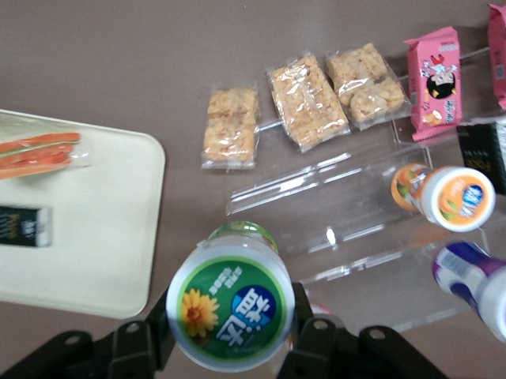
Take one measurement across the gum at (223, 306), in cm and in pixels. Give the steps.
Real size ≈ 5.4 cm
Opposite edges: (173, 334), (287, 272)
Size in the image = √((287 − 173)² + (334 − 272)²) = 130 px
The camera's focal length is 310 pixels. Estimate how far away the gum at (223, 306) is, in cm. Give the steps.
Distance = focal length × real size ÷ size in the image = 310 × 5.4 ÷ 130 = 12.9 cm
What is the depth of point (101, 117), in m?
0.414
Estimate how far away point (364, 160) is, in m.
0.421
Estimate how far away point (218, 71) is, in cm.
40.7
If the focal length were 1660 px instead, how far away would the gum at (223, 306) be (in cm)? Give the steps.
Distance = focal length × real size ÷ size in the image = 1660 × 5.4 ÷ 130 = 69.0 cm
